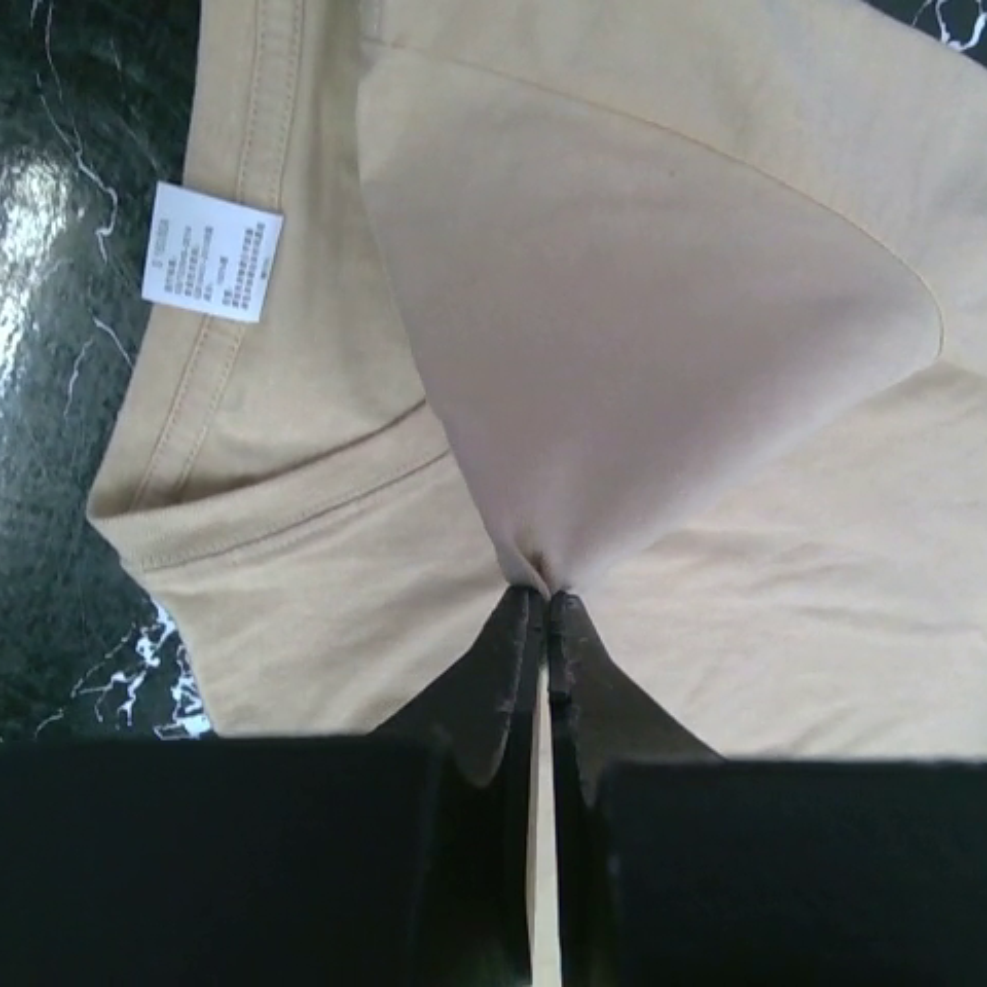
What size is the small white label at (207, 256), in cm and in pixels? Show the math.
Actual size ≈ 3.0 cm
Edge pixels: (195, 309), (220, 201)
Apparent size = √((220 − 195)² + (309 − 201)²) = 111 px
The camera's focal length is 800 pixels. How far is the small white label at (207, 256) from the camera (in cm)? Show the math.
Distance from the camera = focal length × actual size / apparent size = 800 × 3.0 / 111 = 21.6 cm
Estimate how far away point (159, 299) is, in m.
0.214
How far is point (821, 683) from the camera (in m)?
0.382
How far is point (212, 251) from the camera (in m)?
0.215
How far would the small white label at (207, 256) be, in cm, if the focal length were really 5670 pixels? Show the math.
Distance from the camera = focal length × actual size / apparent size = 5670 × 3.0 / 111 = 153.2 cm
